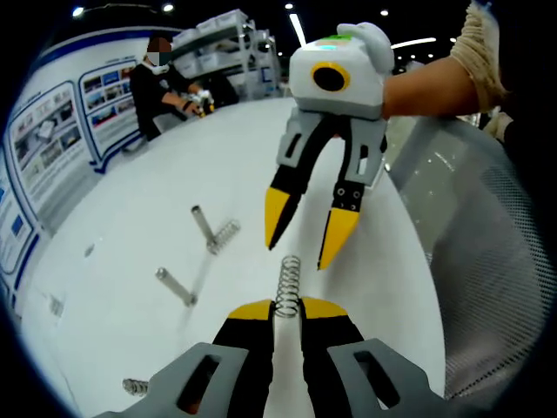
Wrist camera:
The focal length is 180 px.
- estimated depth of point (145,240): 9 inches
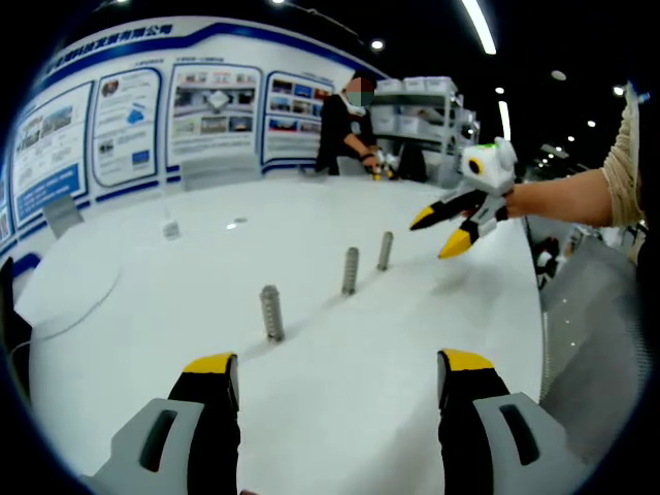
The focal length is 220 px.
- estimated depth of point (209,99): 55 inches
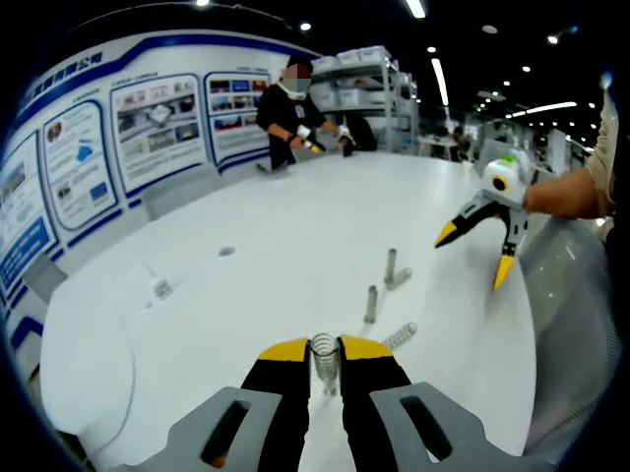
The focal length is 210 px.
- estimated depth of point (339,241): 17 inches
